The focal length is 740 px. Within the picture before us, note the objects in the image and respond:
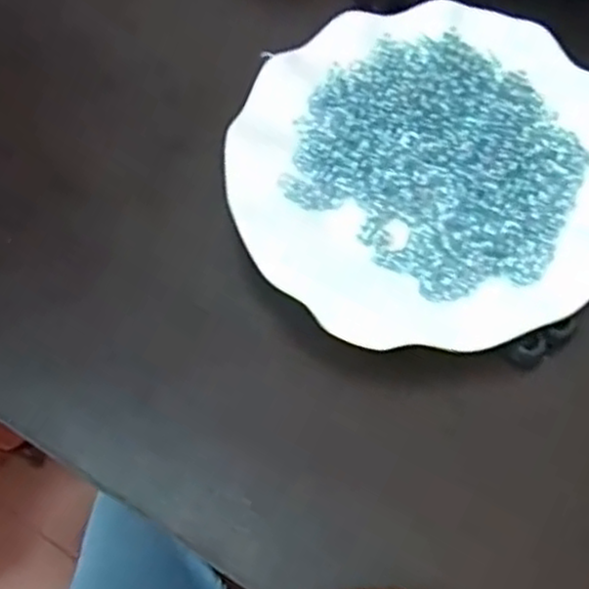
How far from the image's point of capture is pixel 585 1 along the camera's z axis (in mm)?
413

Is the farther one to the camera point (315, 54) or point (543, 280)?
point (315, 54)

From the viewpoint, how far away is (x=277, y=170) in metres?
0.357

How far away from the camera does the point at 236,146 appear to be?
356mm

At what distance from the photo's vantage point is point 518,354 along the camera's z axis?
0.323 metres

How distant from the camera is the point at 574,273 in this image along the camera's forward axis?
326 millimetres

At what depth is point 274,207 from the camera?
1.145 feet

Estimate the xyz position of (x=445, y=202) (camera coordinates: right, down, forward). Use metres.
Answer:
(0.071, -0.043, 0.350)

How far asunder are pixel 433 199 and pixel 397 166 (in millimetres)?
24

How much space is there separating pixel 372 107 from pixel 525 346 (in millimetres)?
137

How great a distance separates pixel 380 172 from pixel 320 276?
0.065 m

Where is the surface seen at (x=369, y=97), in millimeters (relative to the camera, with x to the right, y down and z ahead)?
(37, -97, 369)

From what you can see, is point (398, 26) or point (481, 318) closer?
point (481, 318)

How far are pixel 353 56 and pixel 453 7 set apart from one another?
60 mm

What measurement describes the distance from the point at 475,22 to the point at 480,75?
3.4 cm

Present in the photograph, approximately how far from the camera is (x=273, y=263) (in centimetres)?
33.1

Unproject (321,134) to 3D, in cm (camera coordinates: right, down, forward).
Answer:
(1.3, -7.8, 36.5)

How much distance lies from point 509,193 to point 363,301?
8.7 centimetres

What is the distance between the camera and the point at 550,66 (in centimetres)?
36.9

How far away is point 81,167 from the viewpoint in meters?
0.381

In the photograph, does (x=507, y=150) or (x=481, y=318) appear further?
(x=507, y=150)
